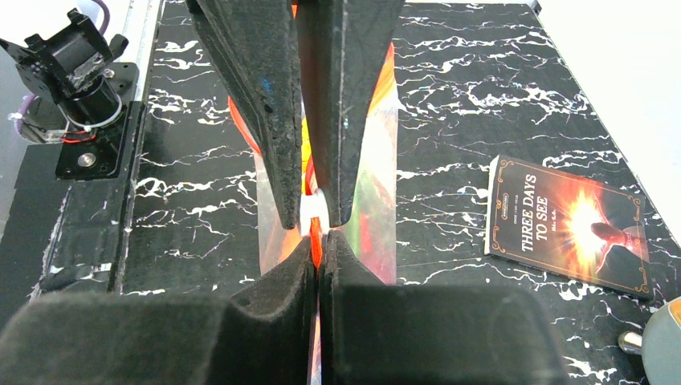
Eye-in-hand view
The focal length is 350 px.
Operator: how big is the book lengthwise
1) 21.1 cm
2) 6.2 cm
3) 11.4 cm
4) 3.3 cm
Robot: 1)
